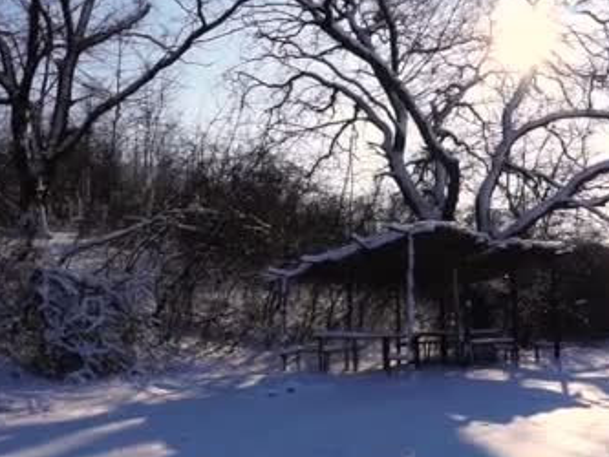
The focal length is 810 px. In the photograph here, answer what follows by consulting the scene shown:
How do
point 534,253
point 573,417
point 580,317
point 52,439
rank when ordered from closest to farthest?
point 52,439 < point 573,417 < point 534,253 < point 580,317

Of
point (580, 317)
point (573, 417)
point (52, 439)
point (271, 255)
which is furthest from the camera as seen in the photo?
point (580, 317)

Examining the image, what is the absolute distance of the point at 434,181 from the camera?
2312cm

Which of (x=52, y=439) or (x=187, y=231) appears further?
(x=187, y=231)

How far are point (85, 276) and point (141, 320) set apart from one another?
1247 mm

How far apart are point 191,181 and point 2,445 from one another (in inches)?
537

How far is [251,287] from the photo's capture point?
19798mm

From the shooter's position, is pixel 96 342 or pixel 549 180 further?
pixel 549 180

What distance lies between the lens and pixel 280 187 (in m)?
22.0

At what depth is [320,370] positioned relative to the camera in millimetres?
14979

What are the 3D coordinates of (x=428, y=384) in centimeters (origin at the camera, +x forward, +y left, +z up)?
(1258, -190, -240)

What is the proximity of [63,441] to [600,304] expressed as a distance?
2631 cm

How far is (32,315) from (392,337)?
6187 mm

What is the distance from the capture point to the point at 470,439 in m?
7.68

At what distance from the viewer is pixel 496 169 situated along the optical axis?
20.9 metres

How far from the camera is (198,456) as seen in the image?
691 centimetres

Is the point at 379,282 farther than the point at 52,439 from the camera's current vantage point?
Yes

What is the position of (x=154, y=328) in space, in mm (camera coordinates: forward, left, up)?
(14209, 2657, -1765)

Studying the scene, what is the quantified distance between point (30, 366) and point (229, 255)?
7515mm

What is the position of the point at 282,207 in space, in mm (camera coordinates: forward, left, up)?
(21803, 600, 565)

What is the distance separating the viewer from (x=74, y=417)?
29.0ft

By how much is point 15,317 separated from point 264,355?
6.17 meters

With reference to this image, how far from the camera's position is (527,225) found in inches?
774
